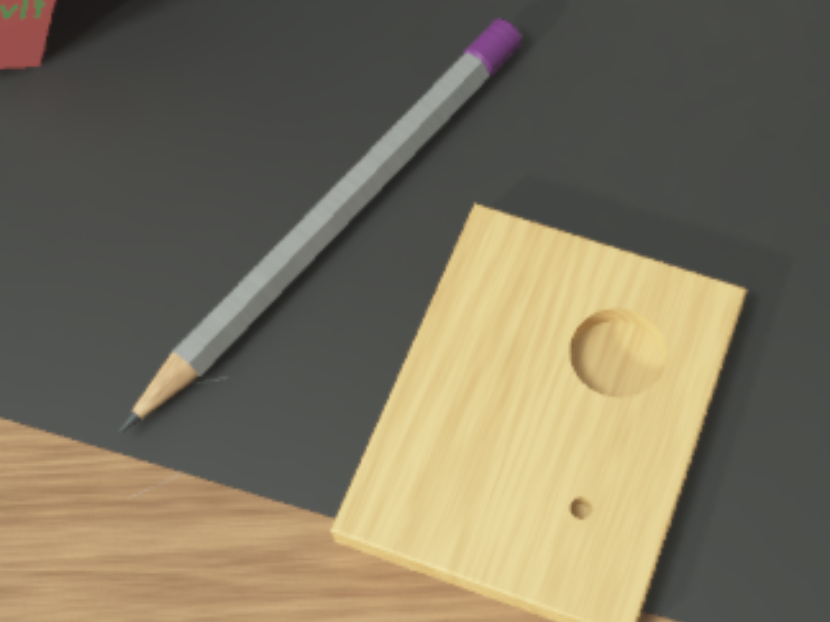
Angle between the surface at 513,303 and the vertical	90°
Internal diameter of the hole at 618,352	0.021 meters
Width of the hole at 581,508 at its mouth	0.005 meters
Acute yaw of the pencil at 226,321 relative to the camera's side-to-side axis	50°
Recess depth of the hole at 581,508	0.005 meters
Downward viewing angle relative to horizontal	64°
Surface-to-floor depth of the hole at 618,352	0.007 meters
